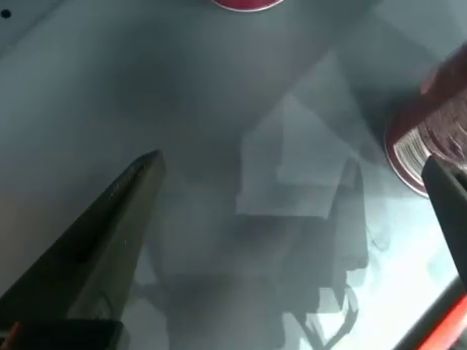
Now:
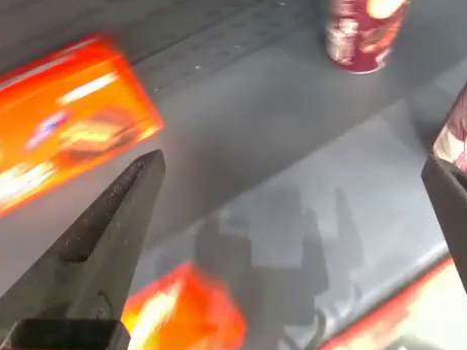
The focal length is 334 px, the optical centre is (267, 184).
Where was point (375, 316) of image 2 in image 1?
out of view
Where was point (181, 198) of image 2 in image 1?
out of view
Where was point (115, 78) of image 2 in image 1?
out of view
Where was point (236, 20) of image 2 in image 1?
out of view
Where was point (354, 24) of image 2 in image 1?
out of view
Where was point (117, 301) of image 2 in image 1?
on the gripper
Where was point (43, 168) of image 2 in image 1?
out of view
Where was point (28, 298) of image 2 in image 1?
on the gripper
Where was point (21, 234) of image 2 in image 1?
out of view
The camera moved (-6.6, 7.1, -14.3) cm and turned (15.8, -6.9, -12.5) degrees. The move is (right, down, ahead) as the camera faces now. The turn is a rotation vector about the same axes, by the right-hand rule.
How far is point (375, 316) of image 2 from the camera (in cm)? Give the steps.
Same point in image 1: out of view, so can't triangulate
Estimated depth ≈ 25.5 cm
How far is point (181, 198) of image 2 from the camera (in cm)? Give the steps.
Same point in image 1: out of view, so can't triangulate
Estimated depth ≈ 30.9 cm
